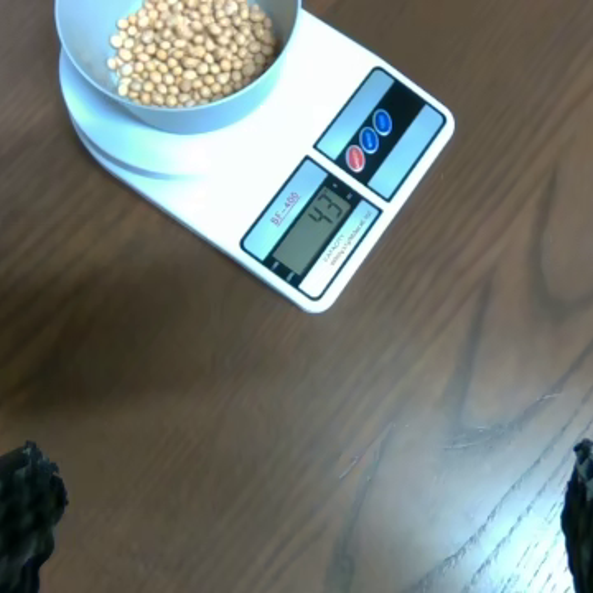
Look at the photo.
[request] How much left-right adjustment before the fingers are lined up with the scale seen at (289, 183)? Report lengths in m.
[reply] Maybe 0.016 m to the left.
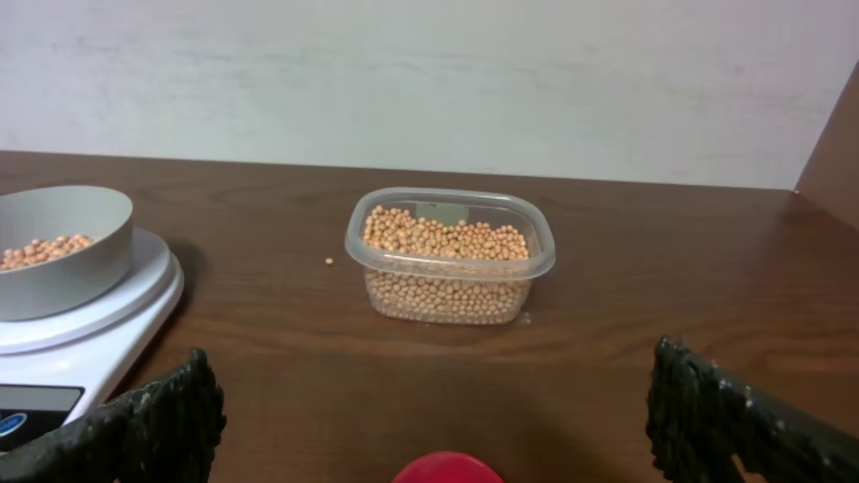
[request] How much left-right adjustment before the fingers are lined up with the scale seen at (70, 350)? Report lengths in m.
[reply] Maybe 0.229 m to the left.
